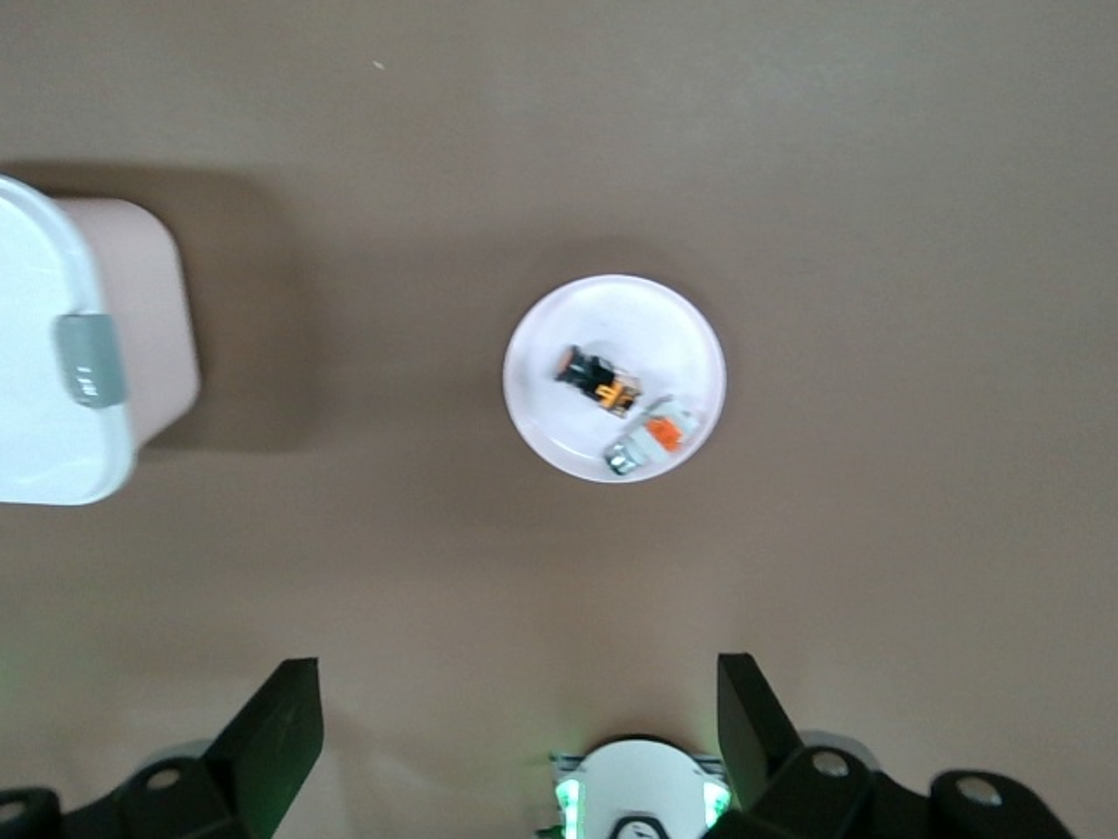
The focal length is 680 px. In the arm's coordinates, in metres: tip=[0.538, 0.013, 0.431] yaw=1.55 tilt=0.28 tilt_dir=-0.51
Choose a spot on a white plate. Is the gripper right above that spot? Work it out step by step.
White plate: at (631, 322)
Going straight down, the gripper lands at: (612, 312)
Gap right in the image ≈ 0.015 m
Gap up in the image ≈ -0.009 m
Image right, in the arm's axes = (cos(yaw), sin(yaw)) = (cos(1.55), sin(1.55)) = (0.021, 1.000)
Image up, in the arm's axes = (-sin(yaw), cos(yaw)) = (-1.000, 0.021)
Move = gap right × image right + gap up × image up = 0.015 × (0.021, 1.000) + (-0.009) × (-1.000, 0.021) = (0.009, 0.015) m
New position = tip + move = (0.538, 0.013) + (0.009, 0.015) = (0.547, 0.028) m
Distance to move = √(0.009² + 0.015²) = 0.017 m
Lined up (within 0.02 m)? 0.017 < 0.02, so yes
